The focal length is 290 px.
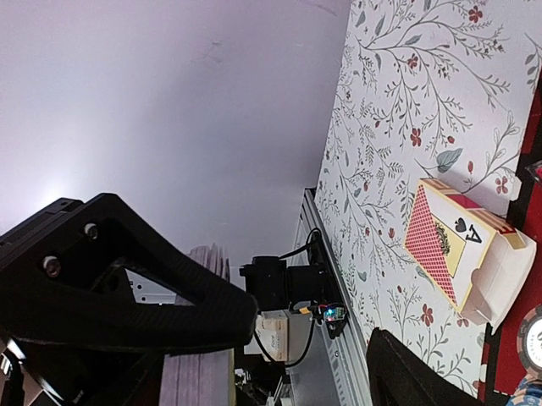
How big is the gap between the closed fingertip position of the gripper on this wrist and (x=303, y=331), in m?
0.589

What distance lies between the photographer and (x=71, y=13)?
13.40 inches

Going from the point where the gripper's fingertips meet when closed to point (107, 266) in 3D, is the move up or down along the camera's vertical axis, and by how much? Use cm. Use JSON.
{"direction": "up", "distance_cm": 2.7}

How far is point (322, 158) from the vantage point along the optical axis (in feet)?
1.960

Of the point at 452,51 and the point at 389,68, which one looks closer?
the point at 452,51

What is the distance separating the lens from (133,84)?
0.448 meters

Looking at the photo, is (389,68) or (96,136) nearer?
(389,68)

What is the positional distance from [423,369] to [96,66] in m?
0.577

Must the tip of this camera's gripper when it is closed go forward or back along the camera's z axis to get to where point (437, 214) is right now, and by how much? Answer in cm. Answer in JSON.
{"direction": "forward", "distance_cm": 9.2}

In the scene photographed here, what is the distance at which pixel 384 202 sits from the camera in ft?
0.993

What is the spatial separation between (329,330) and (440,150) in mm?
342

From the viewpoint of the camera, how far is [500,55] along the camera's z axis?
0.436 feet

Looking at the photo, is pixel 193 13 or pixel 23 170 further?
pixel 23 170

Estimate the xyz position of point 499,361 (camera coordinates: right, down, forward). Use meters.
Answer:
(0.148, 0.105, 0.128)

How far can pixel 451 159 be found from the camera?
19.6cm

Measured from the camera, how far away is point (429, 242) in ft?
0.635

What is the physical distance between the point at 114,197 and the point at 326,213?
42.2 cm

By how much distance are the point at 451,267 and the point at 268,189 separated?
0.490 metres

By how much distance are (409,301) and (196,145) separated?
18.11 inches

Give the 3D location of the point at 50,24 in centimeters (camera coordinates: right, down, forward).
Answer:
(-39.6, -31.5, 34.1)

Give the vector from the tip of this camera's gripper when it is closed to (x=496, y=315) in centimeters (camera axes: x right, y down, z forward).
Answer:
(14.3, 2.1, 4.4)

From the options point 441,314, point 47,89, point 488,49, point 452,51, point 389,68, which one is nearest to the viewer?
point 488,49

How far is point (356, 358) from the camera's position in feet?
1.151

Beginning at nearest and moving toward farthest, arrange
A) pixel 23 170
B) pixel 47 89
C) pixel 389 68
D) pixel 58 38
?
pixel 389 68, pixel 58 38, pixel 47 89, pixel 23 170

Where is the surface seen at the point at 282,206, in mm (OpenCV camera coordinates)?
(23, 13, 666)

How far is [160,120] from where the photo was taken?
0.502 meters

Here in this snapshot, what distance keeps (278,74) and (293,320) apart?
2.001 feet
